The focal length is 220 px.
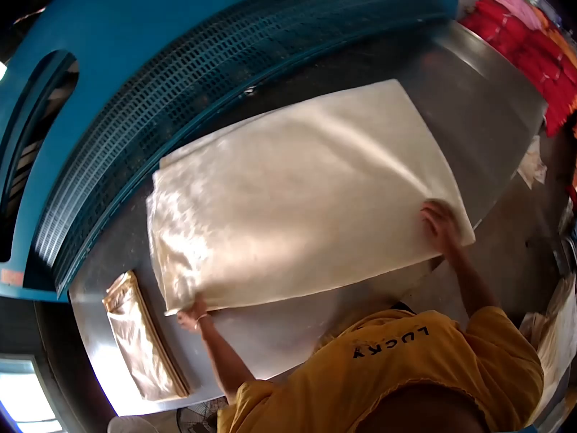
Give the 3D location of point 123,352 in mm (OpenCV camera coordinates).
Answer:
(-654, 529, 564)

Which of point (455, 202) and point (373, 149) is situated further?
point (373, 149)

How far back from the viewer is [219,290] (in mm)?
549

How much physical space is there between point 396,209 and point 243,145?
462mm

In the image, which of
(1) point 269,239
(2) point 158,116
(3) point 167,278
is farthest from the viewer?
(2) point 158,116

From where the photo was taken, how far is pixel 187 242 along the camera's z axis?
0.597 m

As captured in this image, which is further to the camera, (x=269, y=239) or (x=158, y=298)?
(x=158, y=298)

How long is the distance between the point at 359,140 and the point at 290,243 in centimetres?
33.5

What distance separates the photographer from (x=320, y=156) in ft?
1.922

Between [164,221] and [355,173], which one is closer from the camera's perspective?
[355,173]

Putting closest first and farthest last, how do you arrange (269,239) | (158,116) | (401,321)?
(401,321) < (269,239) < (158,116)

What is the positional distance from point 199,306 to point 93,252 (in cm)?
78.6

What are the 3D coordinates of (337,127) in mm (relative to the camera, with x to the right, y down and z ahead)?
(139, -254, 588)

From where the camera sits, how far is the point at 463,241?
41.0cm

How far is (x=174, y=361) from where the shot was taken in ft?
1.877

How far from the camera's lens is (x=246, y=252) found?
548mm

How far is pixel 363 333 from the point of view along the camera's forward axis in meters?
0.286

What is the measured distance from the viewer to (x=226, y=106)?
0.748m

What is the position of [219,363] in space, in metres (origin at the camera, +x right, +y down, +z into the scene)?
(-0.148, 0.313, 0.381)

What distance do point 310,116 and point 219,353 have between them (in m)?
0.668

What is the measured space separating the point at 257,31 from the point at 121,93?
57.6cm

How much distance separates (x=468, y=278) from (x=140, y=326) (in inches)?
37.88

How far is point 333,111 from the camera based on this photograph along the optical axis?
602 millimetres
